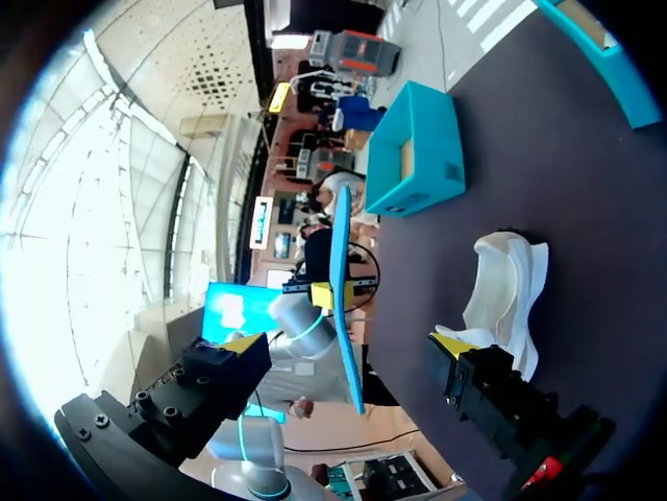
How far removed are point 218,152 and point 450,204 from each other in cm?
663.5

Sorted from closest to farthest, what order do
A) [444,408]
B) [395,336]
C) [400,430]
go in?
[444,408] → [395,336] → [400,430]

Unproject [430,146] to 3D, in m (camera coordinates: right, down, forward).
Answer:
(0.181, -0.240, 0.411)

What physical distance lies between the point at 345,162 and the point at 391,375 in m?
5.05

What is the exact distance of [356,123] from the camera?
10.195ft

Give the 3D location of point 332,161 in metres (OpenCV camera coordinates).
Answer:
(-0.364, -2.327, 4.994)

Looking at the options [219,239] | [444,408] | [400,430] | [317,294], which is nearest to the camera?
[317,294]

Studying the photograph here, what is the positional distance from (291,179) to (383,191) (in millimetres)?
6570

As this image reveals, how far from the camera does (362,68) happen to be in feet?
8.84

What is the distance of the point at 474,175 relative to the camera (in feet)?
1.31

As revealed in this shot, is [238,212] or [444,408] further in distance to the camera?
[238,212]

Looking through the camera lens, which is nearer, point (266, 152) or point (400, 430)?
point (400, 430)

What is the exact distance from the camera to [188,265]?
4992mm

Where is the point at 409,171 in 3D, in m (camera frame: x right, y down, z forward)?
(0.217, -0.303, 0.720)

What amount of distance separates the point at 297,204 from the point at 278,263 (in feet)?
6.43

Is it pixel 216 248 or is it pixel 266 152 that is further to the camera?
pixel 266 152

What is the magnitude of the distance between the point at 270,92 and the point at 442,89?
221.21 inches

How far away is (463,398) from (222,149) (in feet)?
22.60

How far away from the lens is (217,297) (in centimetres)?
140.7

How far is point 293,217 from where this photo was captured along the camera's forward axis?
22.018ft

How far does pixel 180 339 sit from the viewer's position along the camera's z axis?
166.30 inches

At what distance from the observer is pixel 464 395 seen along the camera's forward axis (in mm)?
65

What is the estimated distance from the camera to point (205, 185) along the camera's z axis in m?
5.04
